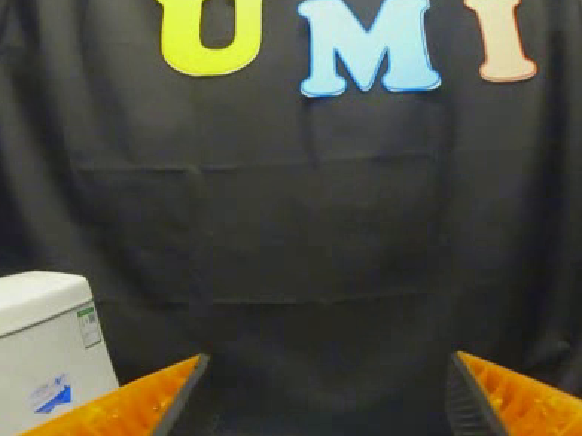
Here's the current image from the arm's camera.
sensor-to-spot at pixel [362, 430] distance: 1.2 m
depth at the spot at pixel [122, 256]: 1.2 m
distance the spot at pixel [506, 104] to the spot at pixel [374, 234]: 0.5 m
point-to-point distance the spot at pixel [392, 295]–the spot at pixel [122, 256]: 0.7 m
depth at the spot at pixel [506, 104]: 1.1 m
